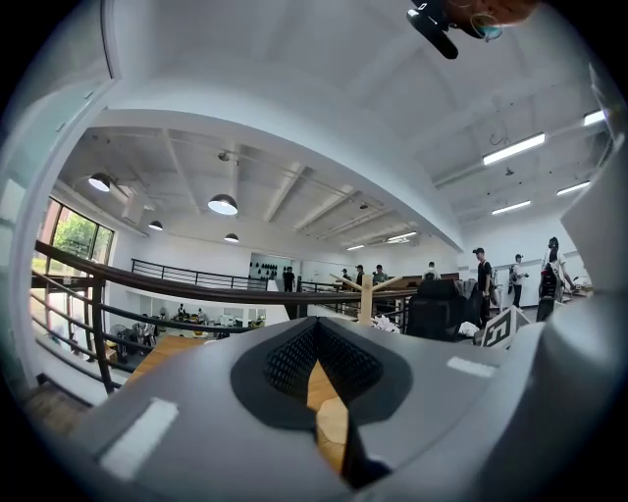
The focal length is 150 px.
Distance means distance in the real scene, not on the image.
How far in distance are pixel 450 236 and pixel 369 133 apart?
10.482 feet

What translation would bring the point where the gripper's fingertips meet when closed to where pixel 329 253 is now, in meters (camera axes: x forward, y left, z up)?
(6.715, -0.620, -0.296)

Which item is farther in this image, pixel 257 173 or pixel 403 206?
pixel 257 173

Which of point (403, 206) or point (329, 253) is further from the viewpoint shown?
point (329, 253)

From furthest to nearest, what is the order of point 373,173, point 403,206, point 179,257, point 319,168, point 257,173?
point 179,257, point 257,173, point 403,206, point 373,173, point 319,168

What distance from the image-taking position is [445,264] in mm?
4460

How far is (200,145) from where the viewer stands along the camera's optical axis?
2262 mm

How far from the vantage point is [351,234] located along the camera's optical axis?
6.692 metres

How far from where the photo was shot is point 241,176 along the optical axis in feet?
11.598

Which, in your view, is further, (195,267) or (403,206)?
(195,267)

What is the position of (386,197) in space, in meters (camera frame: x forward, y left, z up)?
(1.698, -0.881, 0.608)

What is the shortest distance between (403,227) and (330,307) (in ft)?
13.621

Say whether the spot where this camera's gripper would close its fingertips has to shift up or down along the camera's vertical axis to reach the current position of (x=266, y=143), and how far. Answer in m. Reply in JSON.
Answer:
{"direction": "up", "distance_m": 0.905}

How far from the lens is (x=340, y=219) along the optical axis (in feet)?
18.566

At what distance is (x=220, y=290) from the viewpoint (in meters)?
0.709

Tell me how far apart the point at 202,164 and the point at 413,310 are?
15.650 feet

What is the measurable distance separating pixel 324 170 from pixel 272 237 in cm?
539.9

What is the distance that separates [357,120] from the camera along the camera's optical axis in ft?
5.418

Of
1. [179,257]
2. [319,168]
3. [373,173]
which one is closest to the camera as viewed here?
[319,168]

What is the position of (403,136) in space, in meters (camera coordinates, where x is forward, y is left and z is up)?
(2.149, -1.653, 2.057)

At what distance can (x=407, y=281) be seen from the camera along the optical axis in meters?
5.657

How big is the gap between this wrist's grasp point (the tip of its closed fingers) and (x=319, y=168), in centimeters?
146.3

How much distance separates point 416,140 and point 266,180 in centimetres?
370.4

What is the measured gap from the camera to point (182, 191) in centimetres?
360.4

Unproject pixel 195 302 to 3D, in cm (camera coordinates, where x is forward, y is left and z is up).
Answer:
(470.7, 477.2, -225.9)

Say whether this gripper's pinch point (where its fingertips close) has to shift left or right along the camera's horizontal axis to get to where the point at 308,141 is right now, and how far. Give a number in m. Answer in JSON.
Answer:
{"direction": "left", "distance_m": 0.070}

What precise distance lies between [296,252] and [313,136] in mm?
5839
